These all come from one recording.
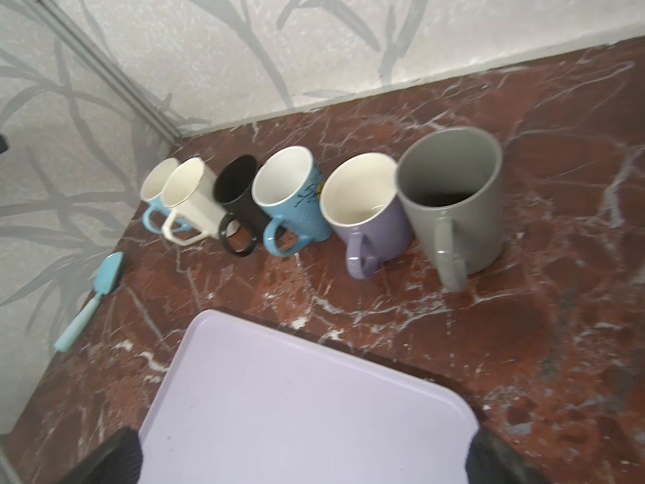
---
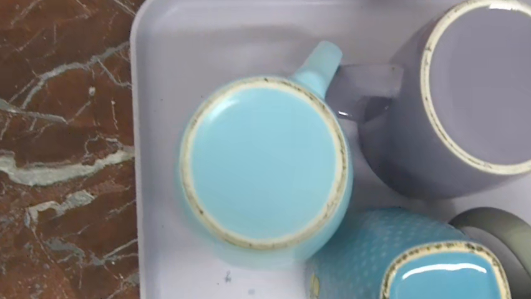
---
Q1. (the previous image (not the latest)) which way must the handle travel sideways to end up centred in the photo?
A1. right

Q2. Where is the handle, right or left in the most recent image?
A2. right

